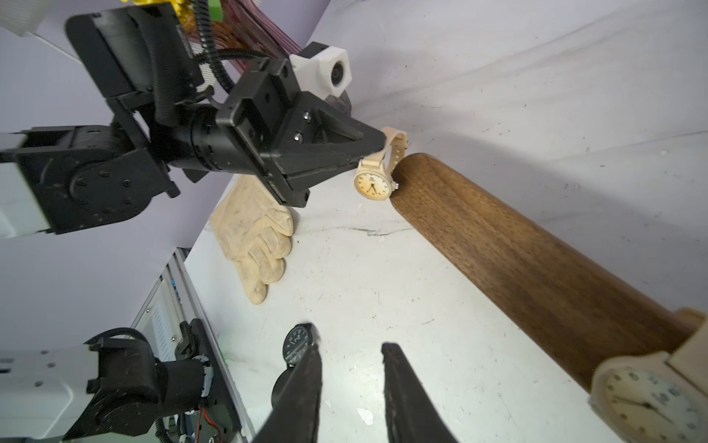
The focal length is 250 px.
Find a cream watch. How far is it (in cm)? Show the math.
Pixel: (373, 185)
Endpoints: (370, 199), (392, 128)
Size in the image = sqrt((392 - 370)^2 + (199 - 128)^2) = 74 px
Actual size ≈ 5.5 cm
Depth = focal length * actual size / size in the image = 250 * 5.5 / 74 = 18.6 cm
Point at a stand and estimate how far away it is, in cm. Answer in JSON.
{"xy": [517, 260], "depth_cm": 14.1}
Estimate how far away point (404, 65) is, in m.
0.36
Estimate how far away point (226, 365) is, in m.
0.37
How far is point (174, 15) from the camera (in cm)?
17.7
